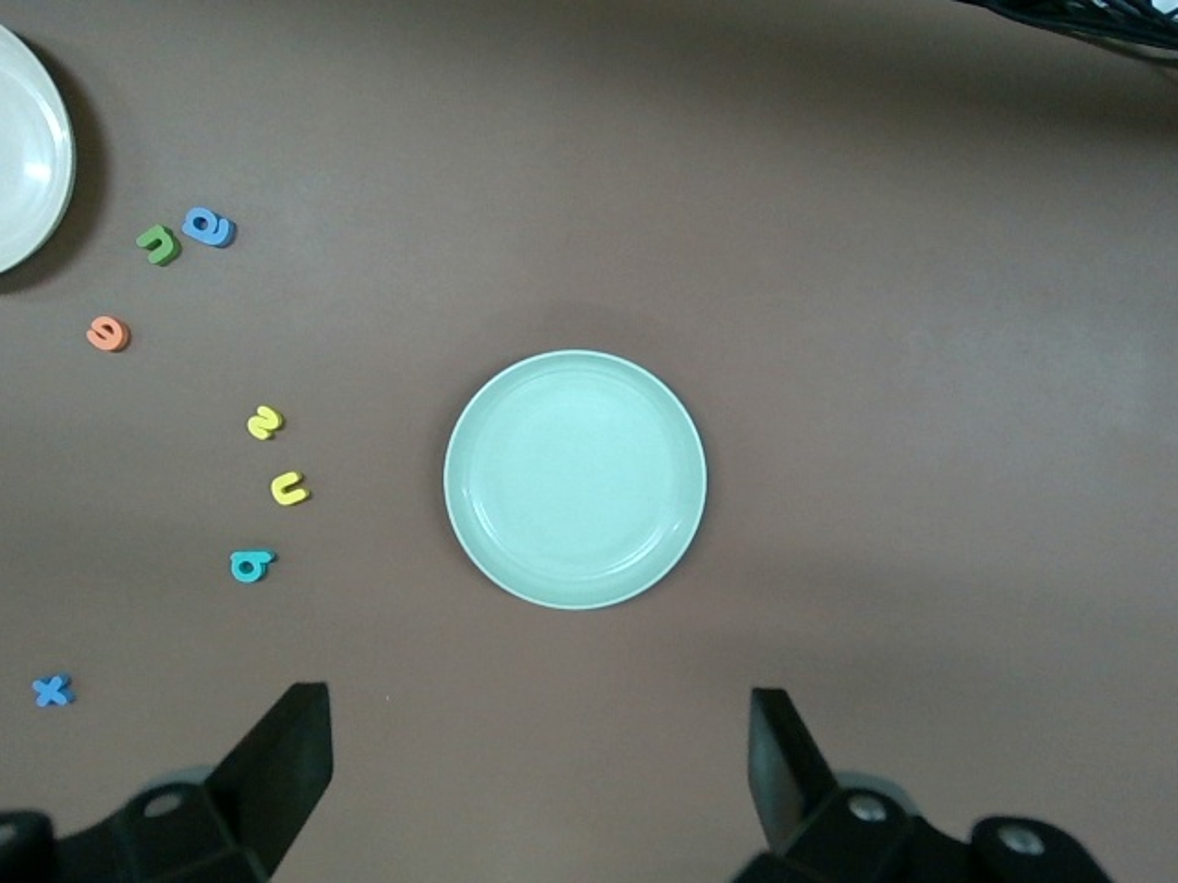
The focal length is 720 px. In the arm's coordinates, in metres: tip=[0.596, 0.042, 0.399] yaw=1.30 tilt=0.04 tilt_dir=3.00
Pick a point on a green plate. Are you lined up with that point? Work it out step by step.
Green plate: at (575, 458)
Going straight down, the gripper lands at: (578, 483)
Gap right in the picture ~ -0.001 m
Gap up in the picture ~ 0.019 m
Picture right, in the arm's axes = (cos(yaw), sin(yaw)) = (cos(1.30), sin(1.30)) = (0.267, 0.964)
Picture up, in the arm's axes = (-sin(yaw), cos(yaw)) = (-0.964, 0.267)
Move = gap right * picture right + gap up * picture up = -0.001 * (0.267, 0.964) + 0.019 * (-0.964, 0.267) = (-0.019, 0.004) m
Goal = tip + move = (0.596, 0.042) + (-0.019, 0.004) = (0.577, 0.046) m
Length of the move = sqrt((-0.019)**2 + 0.004**2) = 0.019 m
Lined up (within 0.02 m)? 0.019 < 0.02, so yes
